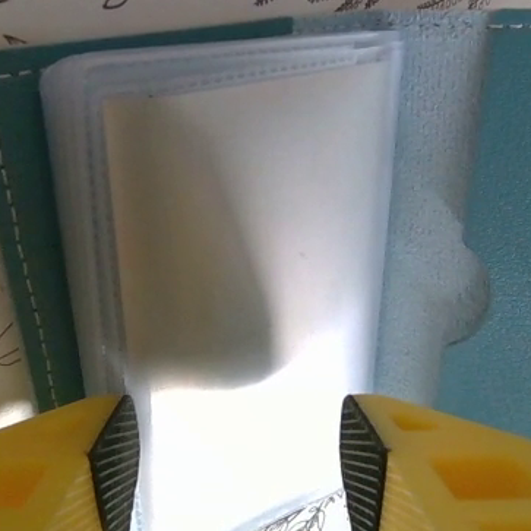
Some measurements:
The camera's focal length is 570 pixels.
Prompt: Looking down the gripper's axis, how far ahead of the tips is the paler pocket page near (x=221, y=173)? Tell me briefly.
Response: 2.6cm forward.

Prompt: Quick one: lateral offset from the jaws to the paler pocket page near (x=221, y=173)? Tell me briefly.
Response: It comes to 0.3cm to the left.

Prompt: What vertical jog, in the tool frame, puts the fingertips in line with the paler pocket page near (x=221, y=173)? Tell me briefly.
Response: 3.3cm up.

